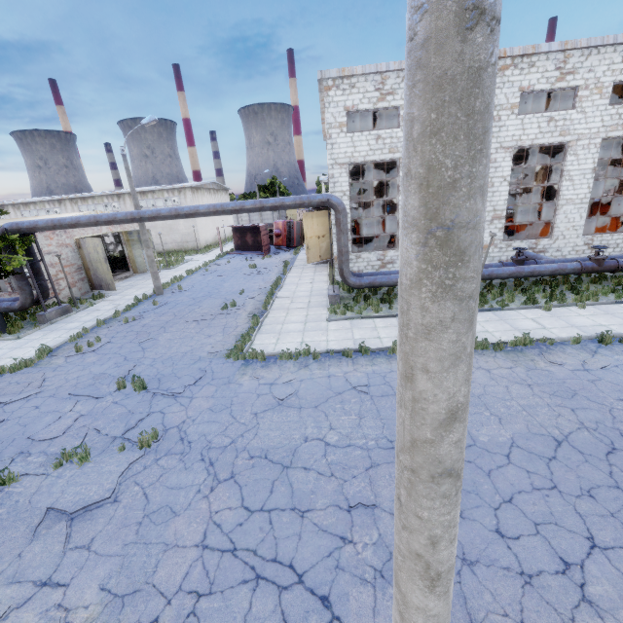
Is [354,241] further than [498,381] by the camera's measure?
Yes

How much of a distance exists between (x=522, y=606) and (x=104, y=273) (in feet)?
86.5

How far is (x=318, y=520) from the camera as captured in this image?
535 centimetres

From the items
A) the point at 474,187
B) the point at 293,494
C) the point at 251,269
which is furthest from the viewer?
the point at 251,269

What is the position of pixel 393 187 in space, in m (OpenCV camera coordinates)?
(20.37, -30.73, 77.12)

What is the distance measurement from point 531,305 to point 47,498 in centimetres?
1718

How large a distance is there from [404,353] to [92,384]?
11947mm

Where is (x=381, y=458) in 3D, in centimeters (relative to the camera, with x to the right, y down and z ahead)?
(144, 306, 646)

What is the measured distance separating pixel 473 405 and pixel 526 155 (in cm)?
3562

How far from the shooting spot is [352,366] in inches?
396

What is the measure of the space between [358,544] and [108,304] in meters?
20.7

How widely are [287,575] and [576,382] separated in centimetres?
856

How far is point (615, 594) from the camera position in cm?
407

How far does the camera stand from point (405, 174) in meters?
1.40

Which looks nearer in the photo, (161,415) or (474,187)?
(474,187)

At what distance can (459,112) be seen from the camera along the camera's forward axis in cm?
119

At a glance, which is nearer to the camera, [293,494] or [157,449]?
[293,494]

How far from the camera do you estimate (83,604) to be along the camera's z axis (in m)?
4.46

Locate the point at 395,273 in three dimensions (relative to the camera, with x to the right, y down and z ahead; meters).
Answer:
(4.41, -2.01, 16.30)

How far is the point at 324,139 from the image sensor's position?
33.1 metres

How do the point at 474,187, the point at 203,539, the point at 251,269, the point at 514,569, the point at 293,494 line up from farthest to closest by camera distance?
the point at 251,269
the point at 293,494
the point at 203,539
the point at 514,569
the point at 474,187

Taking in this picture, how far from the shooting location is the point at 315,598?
14.1 ft

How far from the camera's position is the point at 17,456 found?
7473 millimetres
